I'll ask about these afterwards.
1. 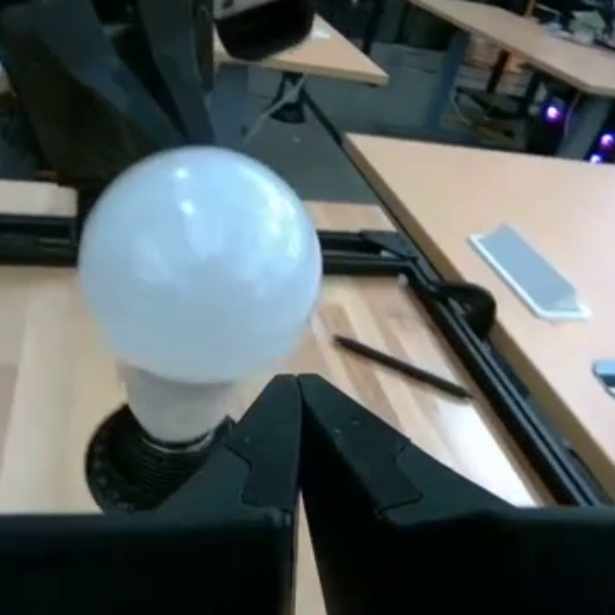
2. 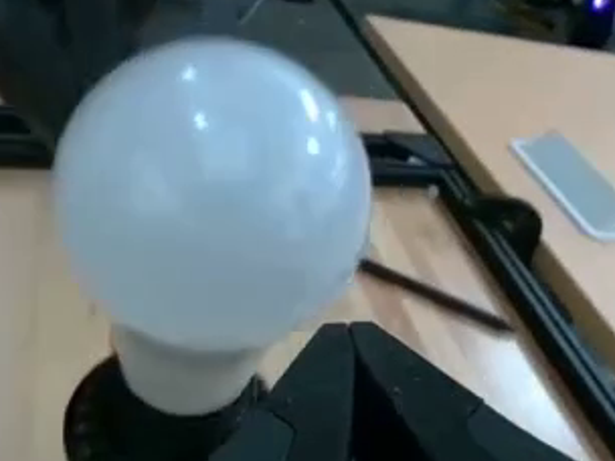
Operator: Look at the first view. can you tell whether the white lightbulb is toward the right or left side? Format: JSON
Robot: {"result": "left"}
